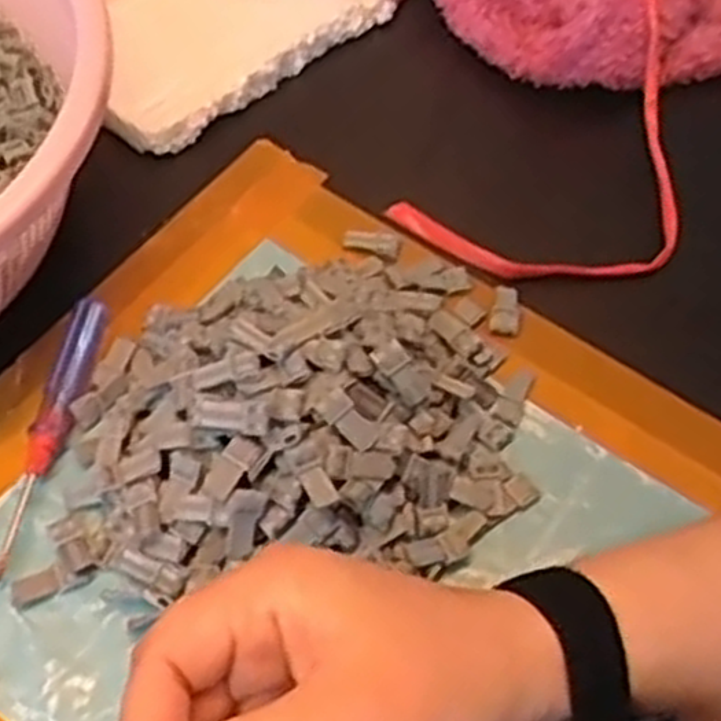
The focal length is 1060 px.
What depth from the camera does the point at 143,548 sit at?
1.278 feet

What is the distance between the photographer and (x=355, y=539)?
0.396 metres

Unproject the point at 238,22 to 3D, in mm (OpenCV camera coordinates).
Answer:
(-62, -171, 529)

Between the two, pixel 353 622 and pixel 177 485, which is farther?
pixel 177 485

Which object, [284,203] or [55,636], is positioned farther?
[284,203]

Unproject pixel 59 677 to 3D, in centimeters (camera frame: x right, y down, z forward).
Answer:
(-10.6, 11.1, 37.5)

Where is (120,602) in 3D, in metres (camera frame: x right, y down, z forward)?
(-0.088, 0.088, 0.389)

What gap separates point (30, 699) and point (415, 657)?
0.163 meters

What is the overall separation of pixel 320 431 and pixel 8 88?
0.224 meters

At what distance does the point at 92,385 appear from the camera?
0.438 meters

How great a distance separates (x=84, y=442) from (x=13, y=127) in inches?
5.95

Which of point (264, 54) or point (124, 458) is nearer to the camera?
point (124, 458)

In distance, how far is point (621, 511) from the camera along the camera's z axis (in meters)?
0.424

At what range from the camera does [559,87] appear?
0.532 meters

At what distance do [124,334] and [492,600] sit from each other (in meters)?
0.216

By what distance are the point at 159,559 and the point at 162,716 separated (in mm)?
117

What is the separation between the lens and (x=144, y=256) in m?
0.474

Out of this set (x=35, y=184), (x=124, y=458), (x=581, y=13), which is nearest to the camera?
(x=35, y=184)

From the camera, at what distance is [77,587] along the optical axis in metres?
0.392

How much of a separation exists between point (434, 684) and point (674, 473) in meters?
0.196

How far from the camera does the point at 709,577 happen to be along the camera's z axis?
1.109 feet

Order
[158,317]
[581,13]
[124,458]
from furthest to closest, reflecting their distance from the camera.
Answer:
[581,13] → [158,317] → [124,458]

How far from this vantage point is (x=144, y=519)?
394 millimetres
